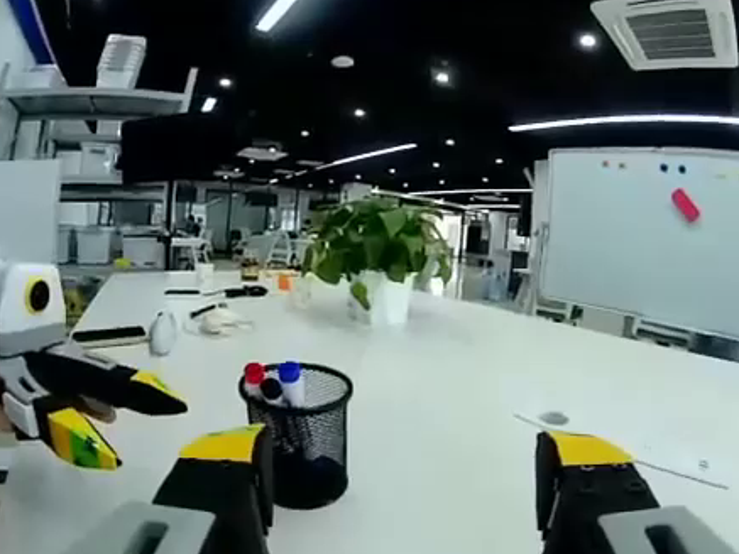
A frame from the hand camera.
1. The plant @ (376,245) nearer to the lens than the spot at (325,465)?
No
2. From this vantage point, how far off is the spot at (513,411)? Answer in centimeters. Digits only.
42.5
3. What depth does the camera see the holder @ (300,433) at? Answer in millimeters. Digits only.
230
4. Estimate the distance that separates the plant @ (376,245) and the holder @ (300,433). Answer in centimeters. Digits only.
55.4
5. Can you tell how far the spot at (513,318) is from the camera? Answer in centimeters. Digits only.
102.0
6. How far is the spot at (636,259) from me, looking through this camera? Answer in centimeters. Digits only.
97.2
